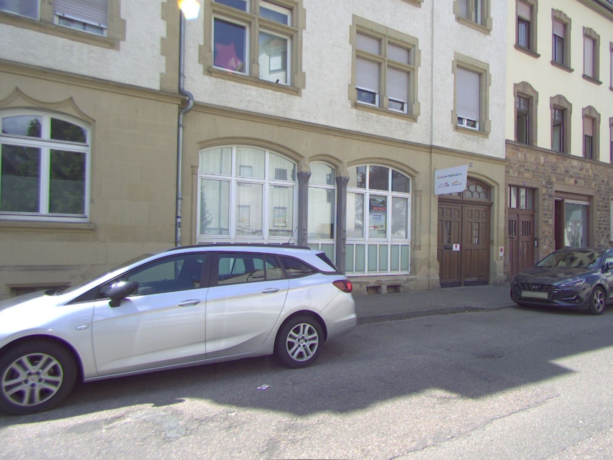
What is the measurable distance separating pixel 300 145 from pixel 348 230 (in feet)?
8.62

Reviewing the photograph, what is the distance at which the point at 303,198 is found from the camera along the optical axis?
9302 millimetres

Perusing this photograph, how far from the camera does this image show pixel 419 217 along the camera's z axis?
11181 millimetres

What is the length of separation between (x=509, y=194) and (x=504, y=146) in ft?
8.82

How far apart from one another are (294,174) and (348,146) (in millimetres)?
1686

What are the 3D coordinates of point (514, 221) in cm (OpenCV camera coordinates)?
(766, -31, 1371)

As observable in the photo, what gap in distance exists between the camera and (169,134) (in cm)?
765

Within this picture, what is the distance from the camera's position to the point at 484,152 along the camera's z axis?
12.4 meters

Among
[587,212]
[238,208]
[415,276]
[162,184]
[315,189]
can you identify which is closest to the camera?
[162,184]

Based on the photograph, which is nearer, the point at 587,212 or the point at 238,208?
the point at 238,208

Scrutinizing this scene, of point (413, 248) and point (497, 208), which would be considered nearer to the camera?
point (413, 248)

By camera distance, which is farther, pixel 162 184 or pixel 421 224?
pixel 421 224

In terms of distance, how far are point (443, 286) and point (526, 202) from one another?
6055mm

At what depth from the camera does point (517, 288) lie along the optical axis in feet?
28.7

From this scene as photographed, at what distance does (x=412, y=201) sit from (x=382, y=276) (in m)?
2.44

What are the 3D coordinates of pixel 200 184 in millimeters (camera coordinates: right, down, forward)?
(-2434, -1009, 8734)

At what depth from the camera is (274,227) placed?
31.1 ft

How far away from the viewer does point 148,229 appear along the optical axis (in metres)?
7.42

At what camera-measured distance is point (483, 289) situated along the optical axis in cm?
1128

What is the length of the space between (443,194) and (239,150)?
662cm

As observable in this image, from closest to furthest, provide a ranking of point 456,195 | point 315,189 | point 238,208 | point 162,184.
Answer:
point 162,184 < point 238,208 < point 315,189 < point 456,195

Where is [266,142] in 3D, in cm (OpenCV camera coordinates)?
(-94, -198, 897)

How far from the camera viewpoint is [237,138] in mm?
8626
